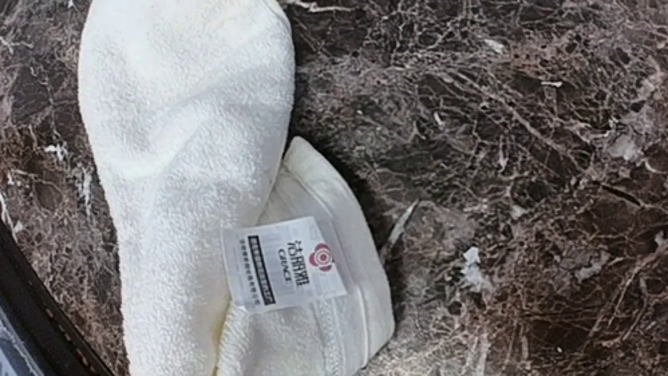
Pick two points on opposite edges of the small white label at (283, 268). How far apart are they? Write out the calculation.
Actual size ~ 3.0 cm
Opposite edges: (276, 222), (290, 306)
Size in the image = sqrt((290 - 276)**2 + (306 - 222)**2) = 85 px
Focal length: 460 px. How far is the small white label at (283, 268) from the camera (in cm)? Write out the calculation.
Depth = focal length * actual size / size in the image = 460 * 3.0 / 85 = 16.2 cm
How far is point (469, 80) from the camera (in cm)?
18.6
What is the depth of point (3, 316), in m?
0.262
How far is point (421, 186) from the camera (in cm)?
18.8
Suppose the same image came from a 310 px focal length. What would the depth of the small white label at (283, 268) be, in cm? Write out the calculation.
Depth = focal length * actual size / size in the image = 310 * 3.0 / 85 = 10.9 cm
